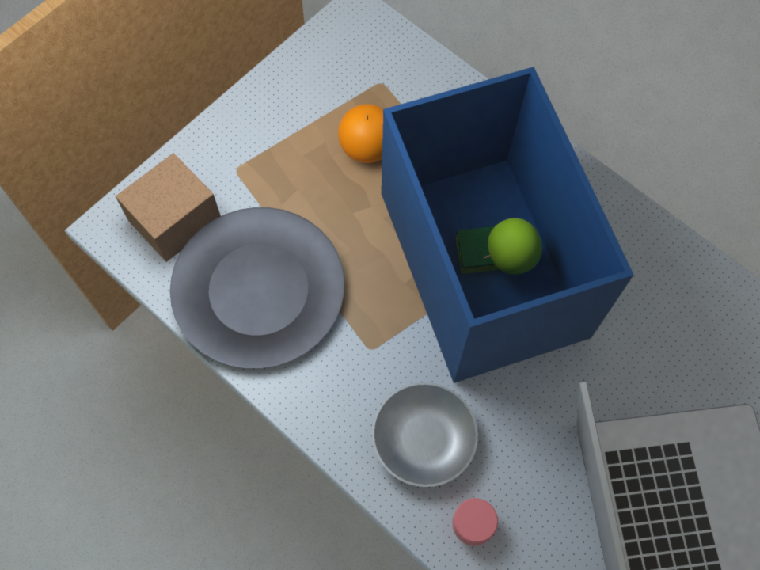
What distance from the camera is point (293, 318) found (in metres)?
1.262

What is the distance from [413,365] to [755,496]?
464 millimetres

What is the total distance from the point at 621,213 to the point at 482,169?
0.210 metres

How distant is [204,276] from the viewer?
1281 mm

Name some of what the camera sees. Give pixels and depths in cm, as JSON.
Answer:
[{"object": "bowl", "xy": [424, 434], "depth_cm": 120.3}, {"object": "cylinder", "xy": [475, 522], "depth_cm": 113.2}]

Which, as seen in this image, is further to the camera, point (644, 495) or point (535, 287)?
point (535, 287)

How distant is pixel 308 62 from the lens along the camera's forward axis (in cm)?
142.8

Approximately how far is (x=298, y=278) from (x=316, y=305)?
50mm

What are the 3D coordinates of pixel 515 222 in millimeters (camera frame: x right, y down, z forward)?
(178, -83, 1217)

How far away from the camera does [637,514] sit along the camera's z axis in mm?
1158

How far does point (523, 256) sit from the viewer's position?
1204 millimetres

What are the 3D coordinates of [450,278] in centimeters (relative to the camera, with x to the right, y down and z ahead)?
(8.1, -0.8, 105.3)

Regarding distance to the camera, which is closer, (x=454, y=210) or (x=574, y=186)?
(x=574, y=186)

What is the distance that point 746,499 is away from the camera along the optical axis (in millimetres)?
1168

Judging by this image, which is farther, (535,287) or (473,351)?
(535,287)

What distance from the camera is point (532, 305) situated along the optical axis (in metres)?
1.041

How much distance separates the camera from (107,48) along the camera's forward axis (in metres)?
1.363

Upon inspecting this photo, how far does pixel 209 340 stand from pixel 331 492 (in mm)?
714
